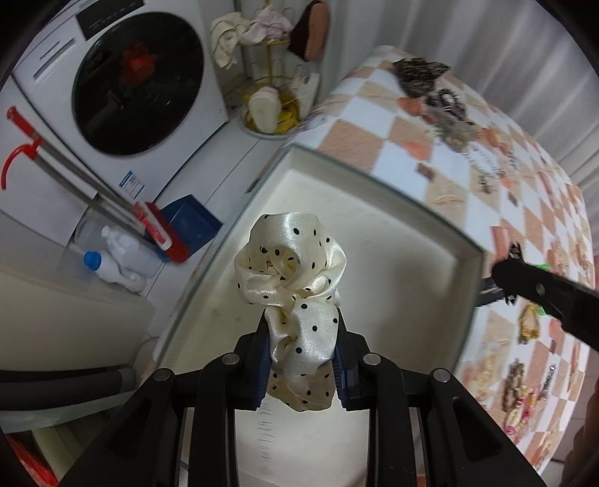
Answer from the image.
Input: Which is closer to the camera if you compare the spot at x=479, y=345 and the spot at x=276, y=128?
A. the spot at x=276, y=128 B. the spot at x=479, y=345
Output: B
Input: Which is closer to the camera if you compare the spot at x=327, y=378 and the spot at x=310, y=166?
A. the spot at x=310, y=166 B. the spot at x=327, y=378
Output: B
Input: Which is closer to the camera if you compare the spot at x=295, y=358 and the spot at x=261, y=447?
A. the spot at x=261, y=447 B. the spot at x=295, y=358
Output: B
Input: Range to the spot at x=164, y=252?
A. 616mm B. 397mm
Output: A
